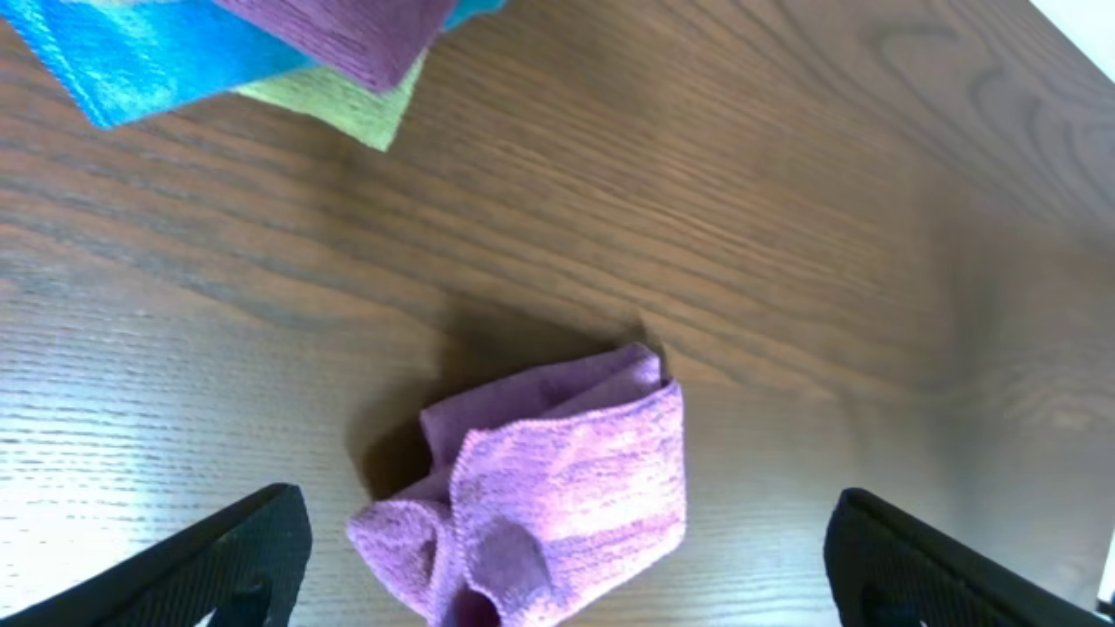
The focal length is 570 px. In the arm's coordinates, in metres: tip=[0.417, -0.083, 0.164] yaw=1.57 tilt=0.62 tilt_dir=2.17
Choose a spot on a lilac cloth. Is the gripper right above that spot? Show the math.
Lilac cloth: pixel (544, 512)
Spot straight below the gripper: (356, 349)
Error right in the picture ~ 0.067 m
Error up in the picture ~ -0.071 m
Picture right, in the arm's axes = (cos(yaw), sin(yaw)) = (cos(1.57), sin(1.57)) = (0.001, 1.000)
Picture up, in the arm's axes = (-sin(yaw), cos(yaw)) = (-1.000, 0.001)
Move = error right * picture right + error up * picture up = 0.067 * (0.001, 1.000) + (-0.071) * (-1.000, 0.001) = (0.071, 0.067) m
Goal = tip + move = (0.417, -0.083) + (0.071, 0.067) = (0.488, -0.016) m
Length of the move = sqrt(0.071**2 + 0.067**2) = 0.098 m
Lined up (within 0.02 m)? 0.098 >= 0.02, so no
